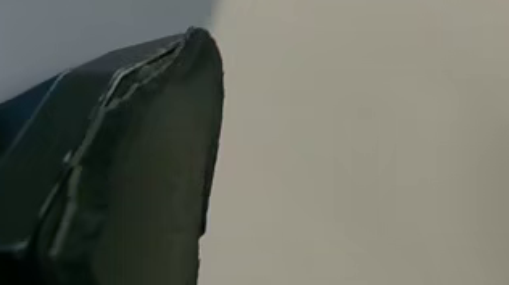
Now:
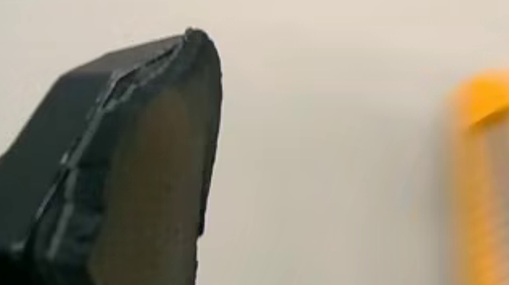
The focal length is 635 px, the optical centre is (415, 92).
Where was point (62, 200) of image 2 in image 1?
on the gripper
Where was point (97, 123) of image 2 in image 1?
on the gripper
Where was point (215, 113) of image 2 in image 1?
on the gripper
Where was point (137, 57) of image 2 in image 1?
on the gripper
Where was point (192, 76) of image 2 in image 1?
on the gripper
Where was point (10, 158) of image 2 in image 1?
on the gripper
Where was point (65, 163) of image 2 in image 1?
on the gripper
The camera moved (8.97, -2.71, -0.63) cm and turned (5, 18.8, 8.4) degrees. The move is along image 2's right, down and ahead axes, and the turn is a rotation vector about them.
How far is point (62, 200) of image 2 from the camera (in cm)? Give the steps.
Match in image 1: it moves with the camera, so can't triangulate
Depth ≈ 5.8 cm
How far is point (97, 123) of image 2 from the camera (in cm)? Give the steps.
Match in image 1: it moves with the camera, so can't triangulate
Depth ≈ 6.3 cm
